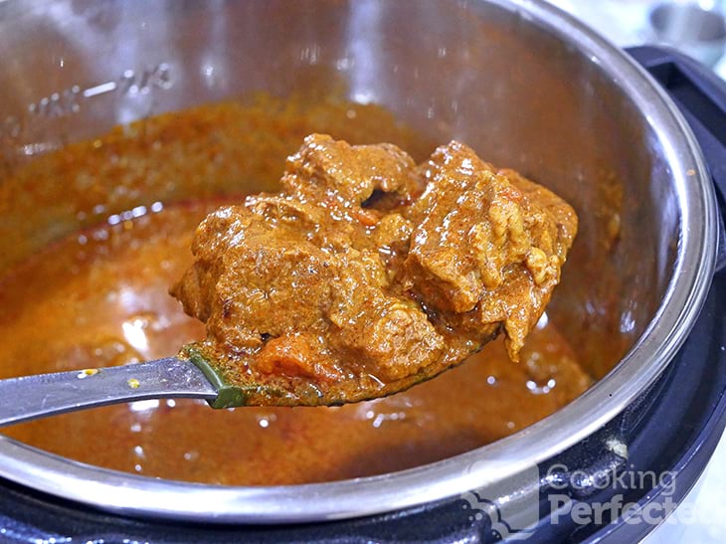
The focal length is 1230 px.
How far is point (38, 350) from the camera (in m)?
0.43
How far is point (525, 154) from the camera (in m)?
0.43
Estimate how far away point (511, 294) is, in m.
0.33
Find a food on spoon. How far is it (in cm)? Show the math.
Position in the image: (372, 272)
Edge pixels: (190, 313), (575, 221)
Size in pixels = sqrt((575 - 190)^2 + (313 - 221)^2) = 396 px
Physical size: about 10.5 cm
Depth = focal length * physical size / size in pixels = 1230 * 10.5 / 396 = 32.6 cm
